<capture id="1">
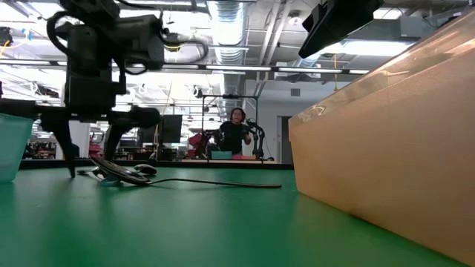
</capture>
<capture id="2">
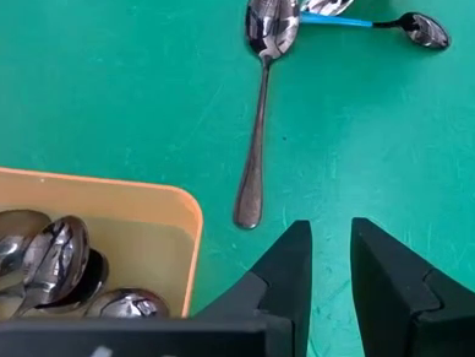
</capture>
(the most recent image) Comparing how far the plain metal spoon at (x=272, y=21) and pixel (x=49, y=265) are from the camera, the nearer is pixel (x=49, y=265).
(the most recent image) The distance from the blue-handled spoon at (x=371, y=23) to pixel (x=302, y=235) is 30.7 centimetres.
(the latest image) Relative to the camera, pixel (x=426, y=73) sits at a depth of 32.7 centimetres.
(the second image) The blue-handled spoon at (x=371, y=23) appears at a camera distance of 34.1 centimetres.
